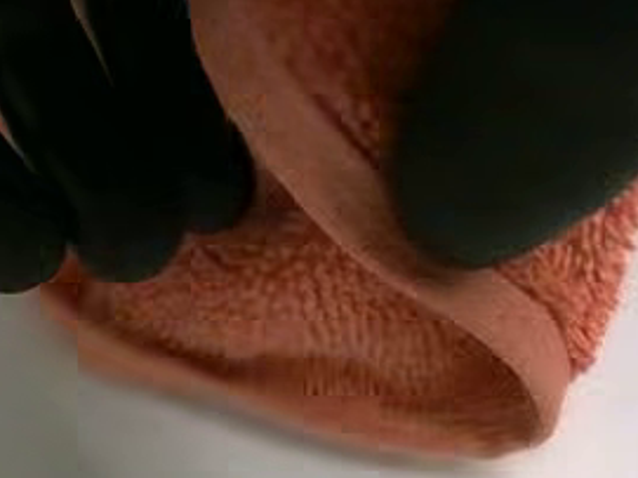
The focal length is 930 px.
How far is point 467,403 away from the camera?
5.51 inches

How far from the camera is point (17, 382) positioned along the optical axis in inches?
6.14

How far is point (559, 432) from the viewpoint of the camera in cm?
15.9

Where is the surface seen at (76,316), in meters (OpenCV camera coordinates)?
(-0.042, 0.013, 0.155)

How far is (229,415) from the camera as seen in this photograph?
0.507 ft

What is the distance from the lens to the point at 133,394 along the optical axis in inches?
6.14

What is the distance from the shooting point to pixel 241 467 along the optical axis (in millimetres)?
149

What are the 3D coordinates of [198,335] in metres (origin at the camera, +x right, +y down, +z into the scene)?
(-0.020, 0.016, 0.148)

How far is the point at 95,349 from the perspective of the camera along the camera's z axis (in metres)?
0.157

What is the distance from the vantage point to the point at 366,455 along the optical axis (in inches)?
6.00

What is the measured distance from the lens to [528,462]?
155 millimetres

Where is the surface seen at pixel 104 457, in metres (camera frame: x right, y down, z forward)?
(-0.035, 0.036, 0.149)
